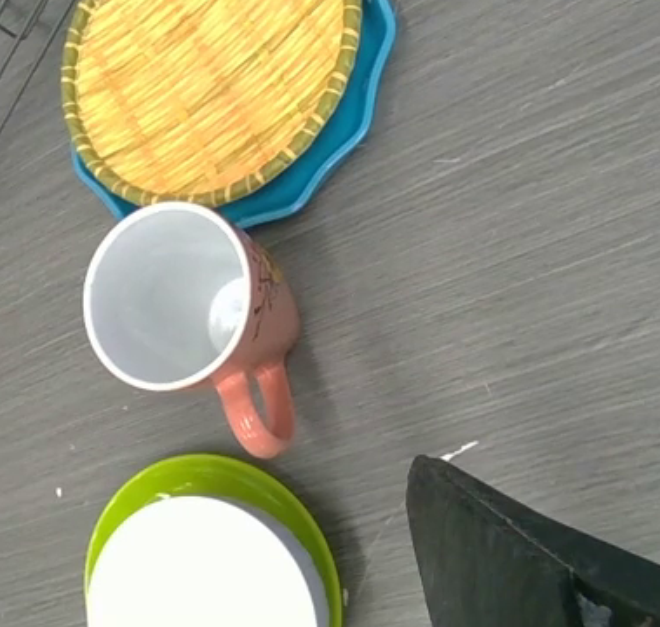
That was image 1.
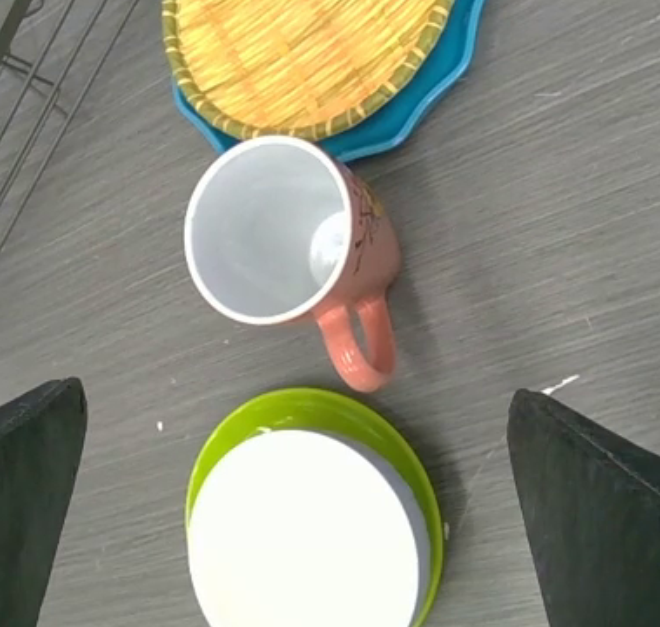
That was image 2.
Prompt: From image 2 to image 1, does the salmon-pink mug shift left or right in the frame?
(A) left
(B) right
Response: (A) left

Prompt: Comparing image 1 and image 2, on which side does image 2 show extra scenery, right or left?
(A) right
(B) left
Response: (B) left

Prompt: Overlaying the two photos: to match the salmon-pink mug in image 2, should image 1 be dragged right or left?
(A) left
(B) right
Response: (B) right

